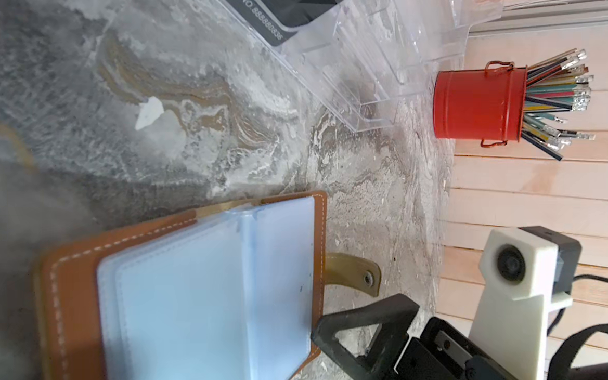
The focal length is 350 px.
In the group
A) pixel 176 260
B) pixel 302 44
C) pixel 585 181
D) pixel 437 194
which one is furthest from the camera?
pixel 585 181

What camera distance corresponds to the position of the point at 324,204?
0.220 m

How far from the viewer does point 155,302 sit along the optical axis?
0.112 meters

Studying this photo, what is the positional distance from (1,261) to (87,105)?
4.4 centimetres

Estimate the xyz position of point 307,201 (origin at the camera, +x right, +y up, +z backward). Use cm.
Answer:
(0.3, -0.7, -20.0)

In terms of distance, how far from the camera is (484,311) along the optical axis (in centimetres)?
20.4

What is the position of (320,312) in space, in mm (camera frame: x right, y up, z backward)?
(12, -76, -227)

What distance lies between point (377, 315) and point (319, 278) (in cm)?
4.3

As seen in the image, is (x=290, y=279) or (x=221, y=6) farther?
(x=290, y=279)

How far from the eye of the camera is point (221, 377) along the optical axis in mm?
142

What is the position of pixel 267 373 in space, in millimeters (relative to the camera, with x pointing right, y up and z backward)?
(-17, -88, -180)

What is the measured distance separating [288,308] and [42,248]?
0.113 m

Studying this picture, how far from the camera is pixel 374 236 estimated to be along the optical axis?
319mm

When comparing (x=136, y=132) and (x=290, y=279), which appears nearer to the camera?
(x=136, y=132)

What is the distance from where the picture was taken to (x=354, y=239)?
0.282m

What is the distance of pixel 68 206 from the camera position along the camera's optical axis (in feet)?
0.374

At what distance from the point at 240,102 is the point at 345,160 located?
0.356 feet

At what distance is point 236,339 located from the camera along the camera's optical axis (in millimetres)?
149

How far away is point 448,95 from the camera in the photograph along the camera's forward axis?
0.460m

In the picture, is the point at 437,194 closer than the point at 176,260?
No

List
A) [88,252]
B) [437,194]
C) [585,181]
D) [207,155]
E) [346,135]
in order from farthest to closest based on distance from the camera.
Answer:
[585,181] → [437,194] → [346,135] → [207,155] → [88,252]

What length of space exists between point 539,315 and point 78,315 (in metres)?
0.200
